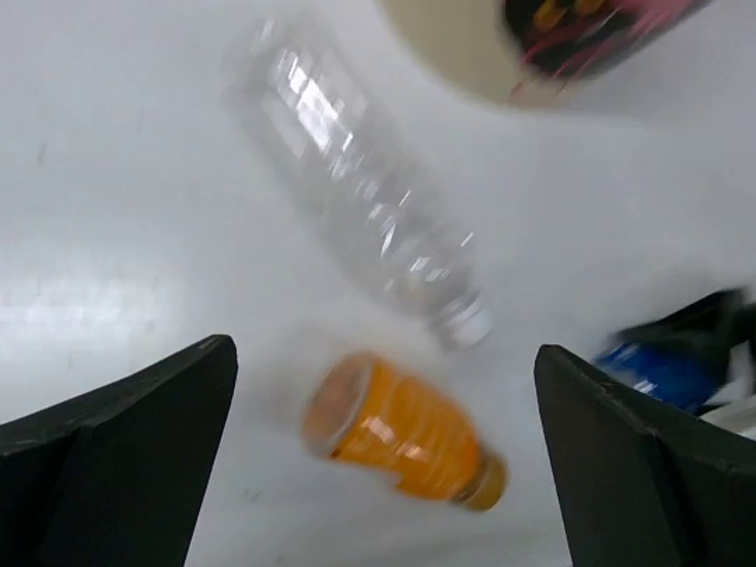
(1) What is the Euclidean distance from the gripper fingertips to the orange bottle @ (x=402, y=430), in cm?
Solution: About 13.7 cm
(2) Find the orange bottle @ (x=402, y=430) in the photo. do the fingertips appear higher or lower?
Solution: Higher
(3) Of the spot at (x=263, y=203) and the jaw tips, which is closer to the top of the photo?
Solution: The spot at (x=263, y=203)
